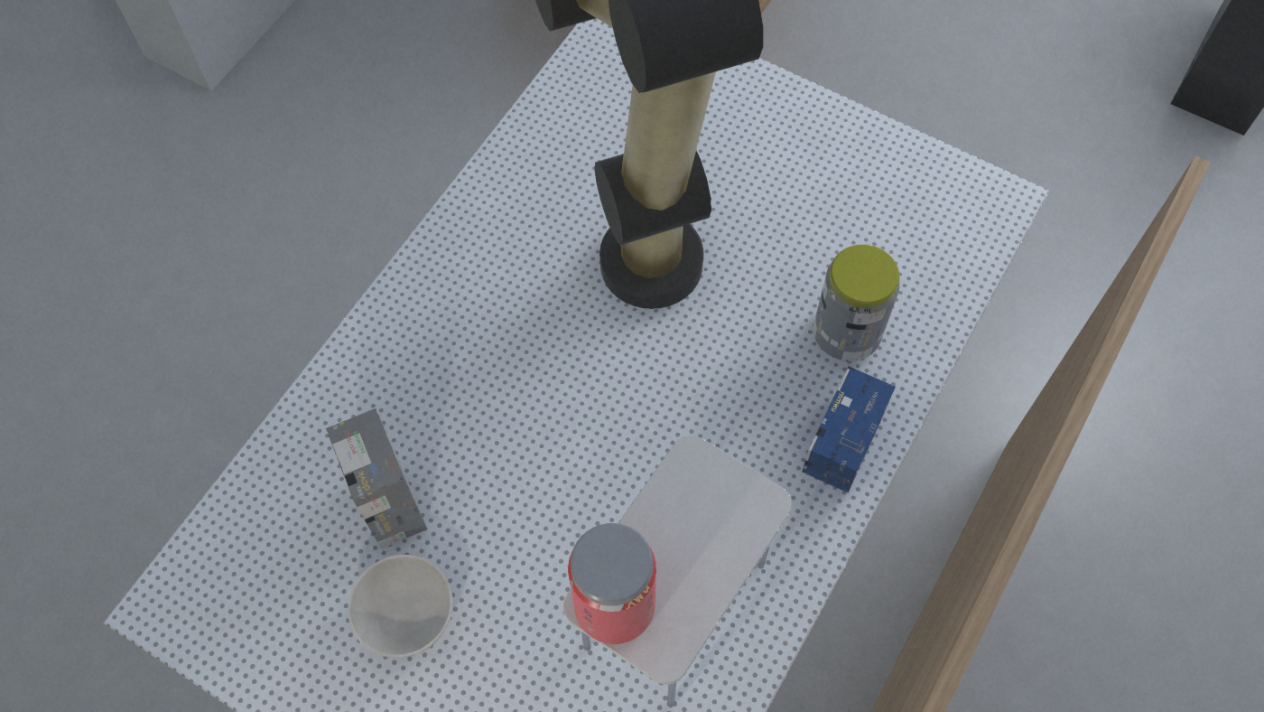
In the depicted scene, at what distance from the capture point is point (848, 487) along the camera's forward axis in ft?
5.12

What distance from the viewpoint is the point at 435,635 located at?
4.851 ft

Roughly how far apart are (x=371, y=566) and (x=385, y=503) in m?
0.10

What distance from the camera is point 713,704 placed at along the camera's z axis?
146.3 centimetres

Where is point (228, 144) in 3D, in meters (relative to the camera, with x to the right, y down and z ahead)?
(-0.858, -0.450, 2.741)

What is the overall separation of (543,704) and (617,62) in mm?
922

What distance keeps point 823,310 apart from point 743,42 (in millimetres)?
506

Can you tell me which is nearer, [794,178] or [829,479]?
[829,479]

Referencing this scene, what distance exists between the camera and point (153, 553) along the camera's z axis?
7.668ft

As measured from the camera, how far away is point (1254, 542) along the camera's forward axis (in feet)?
7.65

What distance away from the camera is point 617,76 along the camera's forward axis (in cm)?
186.4

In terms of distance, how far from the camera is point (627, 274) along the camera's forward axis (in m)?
1.68

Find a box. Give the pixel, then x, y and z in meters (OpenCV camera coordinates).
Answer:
(848, 429), at (0.258, 0.088, 1.535)

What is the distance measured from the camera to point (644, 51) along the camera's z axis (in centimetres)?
113.2

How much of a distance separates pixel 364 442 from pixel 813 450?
52.1 centimetres

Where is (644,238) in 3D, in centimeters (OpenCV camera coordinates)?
(1.5, -14.3, 155.9)

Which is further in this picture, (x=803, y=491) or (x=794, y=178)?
(x=794, y=178)

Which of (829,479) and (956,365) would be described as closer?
(829,479)
